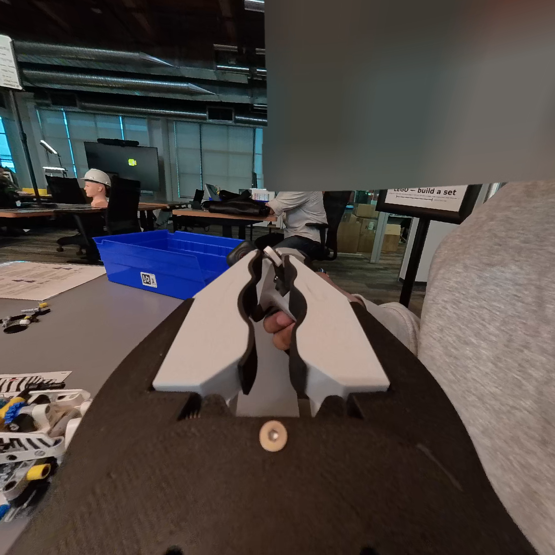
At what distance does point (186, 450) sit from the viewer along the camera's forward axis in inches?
1.88

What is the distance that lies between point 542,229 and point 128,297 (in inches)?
23.23

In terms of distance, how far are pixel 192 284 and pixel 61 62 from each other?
6.018m

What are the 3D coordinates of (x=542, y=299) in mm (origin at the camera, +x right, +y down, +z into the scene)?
(187, 15, 164)

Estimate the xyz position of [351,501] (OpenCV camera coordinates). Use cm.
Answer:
(1.3, 4.0, 4.1)

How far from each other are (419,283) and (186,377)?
336.6 centimetres

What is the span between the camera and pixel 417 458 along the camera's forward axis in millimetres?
47

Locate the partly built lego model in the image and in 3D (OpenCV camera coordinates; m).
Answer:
(30, 426), at (-0.166, 0.100, 0.156)

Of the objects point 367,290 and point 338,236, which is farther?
point 338,236

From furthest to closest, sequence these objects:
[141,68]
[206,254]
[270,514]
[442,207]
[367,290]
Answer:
[141,68] > [367,290] > [206,254] > [442,207] > [270,514]

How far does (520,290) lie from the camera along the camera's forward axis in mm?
179

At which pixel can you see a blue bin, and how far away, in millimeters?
(156, 261), 463 millimeters

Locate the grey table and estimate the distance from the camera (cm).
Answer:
[90, 324], 37.0 cm

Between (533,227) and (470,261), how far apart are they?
0.157 feet

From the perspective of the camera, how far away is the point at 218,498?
4.2cm

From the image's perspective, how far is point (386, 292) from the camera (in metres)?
2.632

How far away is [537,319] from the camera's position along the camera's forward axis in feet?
0.528

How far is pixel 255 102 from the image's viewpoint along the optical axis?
4.719 m

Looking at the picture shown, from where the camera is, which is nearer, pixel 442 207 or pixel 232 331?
pixel 232 331

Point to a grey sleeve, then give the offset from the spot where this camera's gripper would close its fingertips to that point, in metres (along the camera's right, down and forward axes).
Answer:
[492, 345], offset (0.165, 0.067, 0.026)

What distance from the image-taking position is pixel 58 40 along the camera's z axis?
357.3 centimetres
